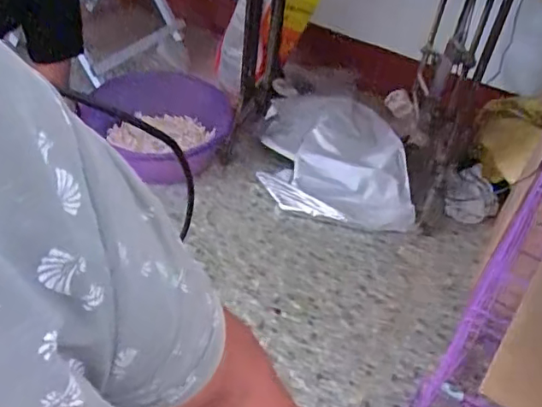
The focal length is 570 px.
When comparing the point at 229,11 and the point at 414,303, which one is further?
the point at 229,11

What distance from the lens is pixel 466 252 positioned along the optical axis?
4.160 feet

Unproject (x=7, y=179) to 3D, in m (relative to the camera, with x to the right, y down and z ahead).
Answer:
(-0.085, -0.008, 0.182)

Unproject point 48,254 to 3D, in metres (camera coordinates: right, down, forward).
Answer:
(-0.074, 0.017, 0.189)

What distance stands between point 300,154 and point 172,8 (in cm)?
78.1

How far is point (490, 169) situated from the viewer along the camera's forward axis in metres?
1.251

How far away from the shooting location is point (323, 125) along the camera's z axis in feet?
4.480

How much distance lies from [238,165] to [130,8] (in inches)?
32.52

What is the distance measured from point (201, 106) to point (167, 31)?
343 mm

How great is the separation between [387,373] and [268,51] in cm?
87.2

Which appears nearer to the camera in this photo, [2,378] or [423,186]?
[2,378]

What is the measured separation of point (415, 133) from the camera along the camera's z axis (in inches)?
60.82

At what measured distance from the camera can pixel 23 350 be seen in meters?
0.172

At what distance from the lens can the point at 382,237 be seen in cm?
127.5

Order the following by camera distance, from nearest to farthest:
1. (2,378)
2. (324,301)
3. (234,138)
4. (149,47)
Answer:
(2,378) → (324,301) → (234,138) → (149,47)

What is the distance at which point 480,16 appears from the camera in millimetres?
1060

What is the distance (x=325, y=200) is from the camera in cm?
129.7

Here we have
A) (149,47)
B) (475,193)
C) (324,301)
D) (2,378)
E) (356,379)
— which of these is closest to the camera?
(2,378)

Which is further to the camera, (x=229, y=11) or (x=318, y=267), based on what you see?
(x=229, y=11)

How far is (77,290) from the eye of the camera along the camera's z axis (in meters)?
0.197

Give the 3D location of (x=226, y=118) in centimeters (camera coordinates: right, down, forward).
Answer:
(-12.1, -22.9, 152.5)

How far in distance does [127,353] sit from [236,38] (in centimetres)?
127.8

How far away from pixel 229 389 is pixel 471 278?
0.999m
